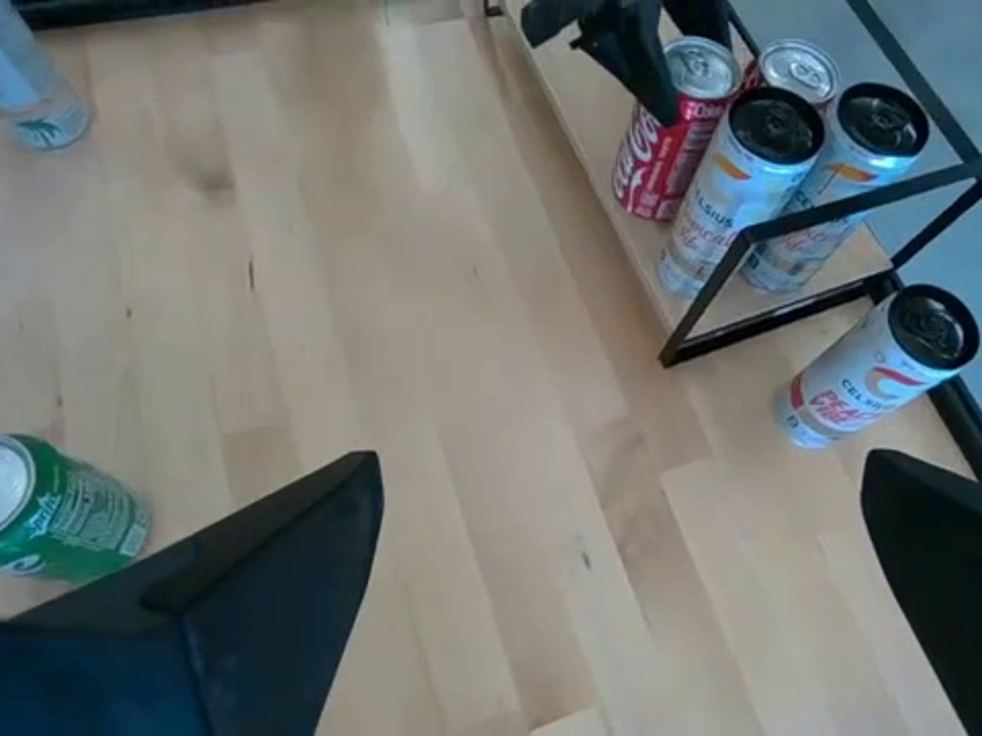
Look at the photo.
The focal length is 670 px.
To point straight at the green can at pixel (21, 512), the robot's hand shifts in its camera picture down.
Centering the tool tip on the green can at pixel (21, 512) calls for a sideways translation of 26.7 cm to the left.
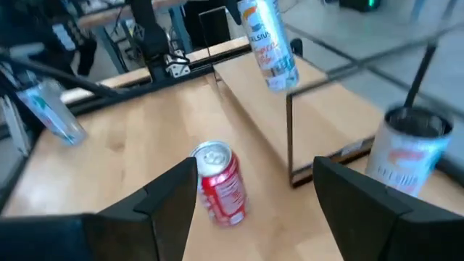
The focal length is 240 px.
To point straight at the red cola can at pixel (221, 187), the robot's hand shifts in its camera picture down.
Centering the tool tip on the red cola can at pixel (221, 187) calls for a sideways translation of 2.3 cm to the left.
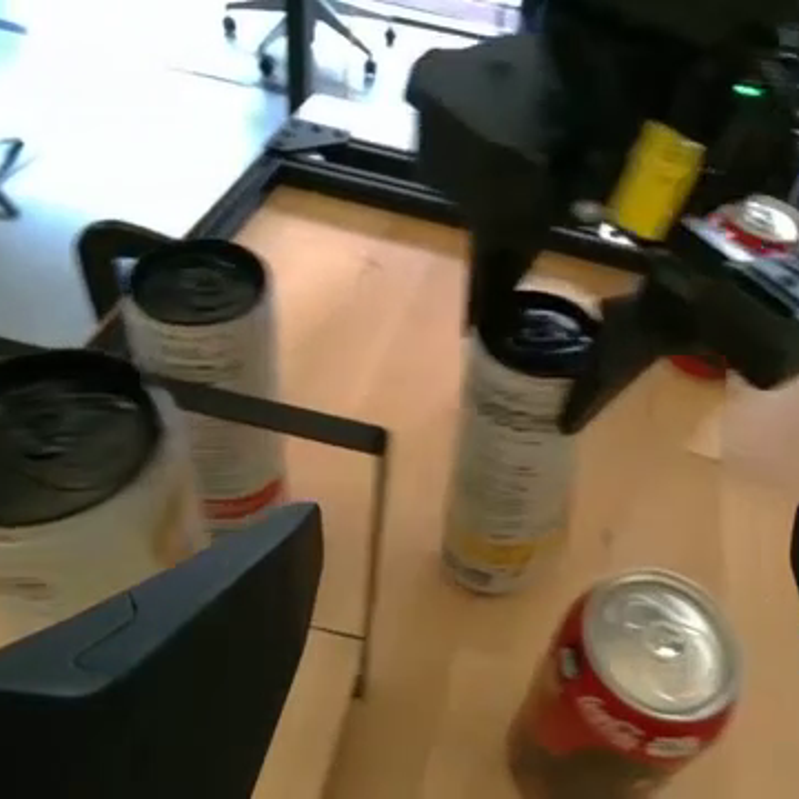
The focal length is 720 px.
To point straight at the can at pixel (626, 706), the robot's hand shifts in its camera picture down.
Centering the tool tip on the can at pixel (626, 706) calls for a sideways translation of 3.5 cm to the right.
